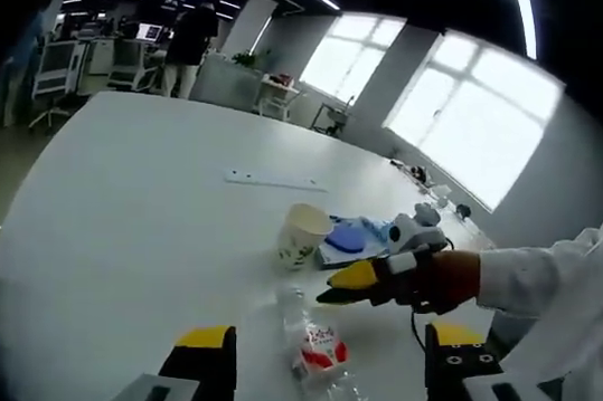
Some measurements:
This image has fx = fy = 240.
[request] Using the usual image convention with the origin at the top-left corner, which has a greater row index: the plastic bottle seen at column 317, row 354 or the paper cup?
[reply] The plastic bottle
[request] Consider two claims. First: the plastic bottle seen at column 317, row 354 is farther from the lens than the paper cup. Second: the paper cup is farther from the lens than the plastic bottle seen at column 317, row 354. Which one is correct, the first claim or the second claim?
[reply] The second claim
